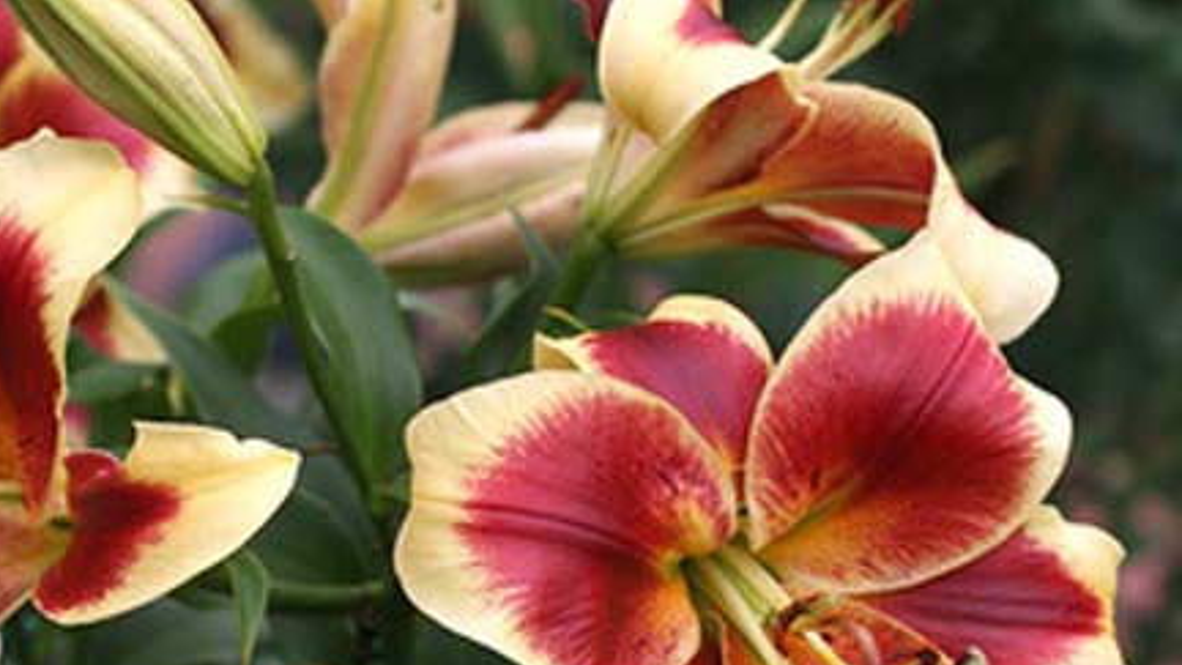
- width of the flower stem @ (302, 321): 0.6 cm
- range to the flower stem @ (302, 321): 103.1 cm
